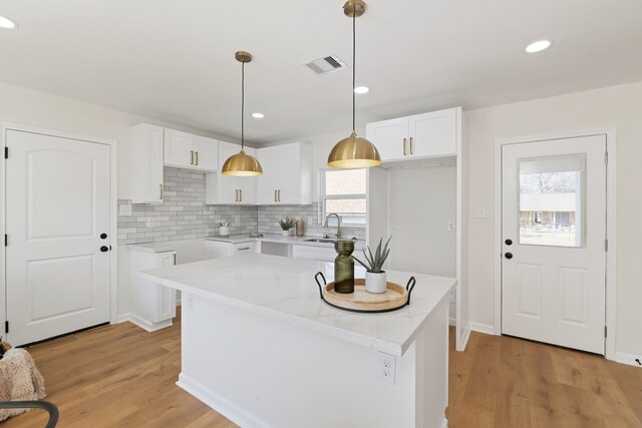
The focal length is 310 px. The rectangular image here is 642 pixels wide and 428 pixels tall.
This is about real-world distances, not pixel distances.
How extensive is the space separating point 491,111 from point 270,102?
2.31m

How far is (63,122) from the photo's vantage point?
310 cm

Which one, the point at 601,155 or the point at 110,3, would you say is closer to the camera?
the point at 110,3

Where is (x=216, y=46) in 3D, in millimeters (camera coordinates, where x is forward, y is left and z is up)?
(2104, 715, 1143)

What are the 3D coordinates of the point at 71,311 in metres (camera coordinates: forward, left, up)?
(3.21, 2.59, -1.01)

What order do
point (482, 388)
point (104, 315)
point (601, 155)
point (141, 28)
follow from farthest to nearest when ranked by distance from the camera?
point (104, 315) > point (601, 155) > point (482, 388) > point (141, 28)

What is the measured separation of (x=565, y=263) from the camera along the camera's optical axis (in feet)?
9.63

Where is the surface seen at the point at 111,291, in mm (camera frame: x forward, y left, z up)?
(3494, 2371, -875)

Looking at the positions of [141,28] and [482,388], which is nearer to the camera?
[141,28]

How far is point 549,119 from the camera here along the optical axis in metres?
2.98

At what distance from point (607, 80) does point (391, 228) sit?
241cm

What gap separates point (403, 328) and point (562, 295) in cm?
269

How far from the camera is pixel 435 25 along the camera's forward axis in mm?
1865

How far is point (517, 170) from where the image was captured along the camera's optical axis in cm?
314

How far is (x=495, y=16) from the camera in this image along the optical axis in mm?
1779

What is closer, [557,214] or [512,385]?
[512,385]

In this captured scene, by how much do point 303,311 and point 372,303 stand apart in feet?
1.01

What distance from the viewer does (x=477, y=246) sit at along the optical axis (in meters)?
3.34

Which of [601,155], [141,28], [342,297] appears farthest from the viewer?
[601,155]

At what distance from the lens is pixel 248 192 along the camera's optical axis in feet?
15.7

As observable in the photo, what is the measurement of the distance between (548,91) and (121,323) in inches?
198

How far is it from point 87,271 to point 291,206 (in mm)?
2697

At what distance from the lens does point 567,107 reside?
9.50ft
